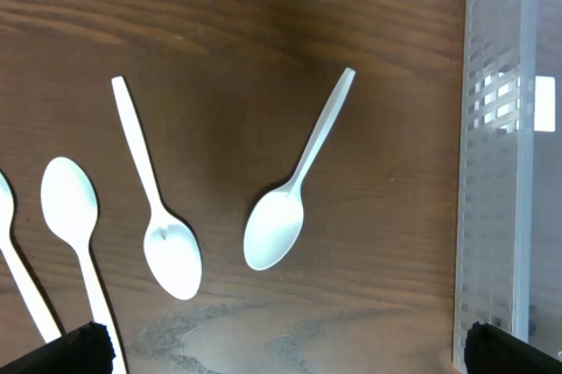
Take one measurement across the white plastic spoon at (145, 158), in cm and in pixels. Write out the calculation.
Real span ≈ 17.0 cm
Endpoints: (122, 77), (185, 298)
Apparent span = sqrt((185 - 122)^2 + (298 - 77)^2) = 230 px
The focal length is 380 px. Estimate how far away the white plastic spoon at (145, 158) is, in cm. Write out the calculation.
Depth = focal length * real span / apparent span = 380 * 17.0 / 230 = 28.1 cm
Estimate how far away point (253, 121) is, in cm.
28.6
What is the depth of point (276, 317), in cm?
28.3
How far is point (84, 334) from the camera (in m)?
0.085
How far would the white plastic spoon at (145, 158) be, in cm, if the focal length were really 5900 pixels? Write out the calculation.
Depth = focal length * real span / apparent span = 5900 * 17.0 / 230 = 436.1 cm
